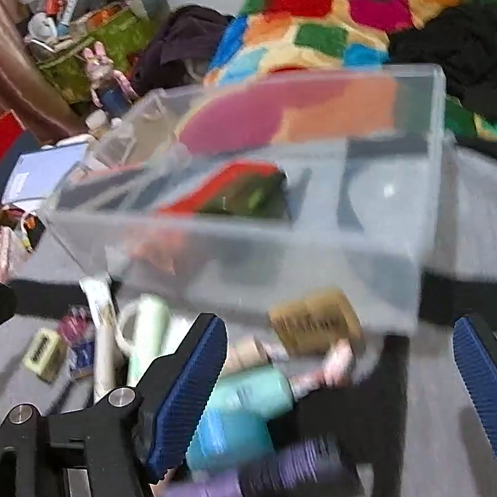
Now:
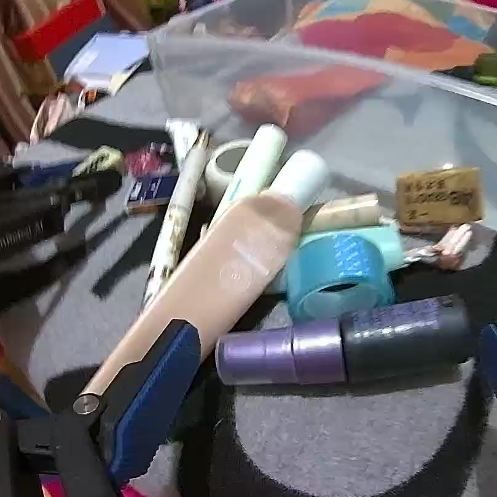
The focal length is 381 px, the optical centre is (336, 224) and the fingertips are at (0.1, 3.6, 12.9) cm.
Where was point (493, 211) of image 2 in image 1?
[375, 311]
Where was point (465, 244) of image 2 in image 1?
[345, 365]
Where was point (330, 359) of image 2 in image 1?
out of view
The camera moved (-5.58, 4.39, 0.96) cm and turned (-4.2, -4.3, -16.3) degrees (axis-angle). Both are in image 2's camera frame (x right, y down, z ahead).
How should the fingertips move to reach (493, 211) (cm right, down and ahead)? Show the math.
Same point in image 1: (375, 311)
Lens distortion: too large to triangulate
Depth: about 17.5 cm
Right of the camera: about 7.7 cm
Down from the camera: about -0.7 cm
From the fingertips = (right, down, depth) - fingertips = (7.7, -0.7, 17.5) - (0.1, 3.6, 12.9) = (7.6, -4.3, 4.6) cm
Would closing now pinch that exact spot? no
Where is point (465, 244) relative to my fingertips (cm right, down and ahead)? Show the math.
Same point in image 1: (345, 365)
Lens distortion: small
Without the rotation = (345, 365) rotated by (4.2, 4.3, 16.3) degrees = (338, 335)
Disparity in x = 338 - 465 = -127 px
Pixels from centre = 338 - 336 = 2 px
Depth = (focal length * move right - pixels from centre * move ahead) / disparity = (381 * (-5.58) - 2 * 0.96) / (-127) = (-2125.98 - 1.92) / (-127) = -2127.9 / (-127) = 16.8 cm
Right of the camera: about 5.9 cm
Down from the camera: about 0.9 cm
From the fingertips = (right, down, depth) - fingertips = (5.9, 0.9, 16.8) - (0.1, 3.6, 12.9) = (5.8, -2.7, 3.9) cm
Would closing now pinch that exact spot? no
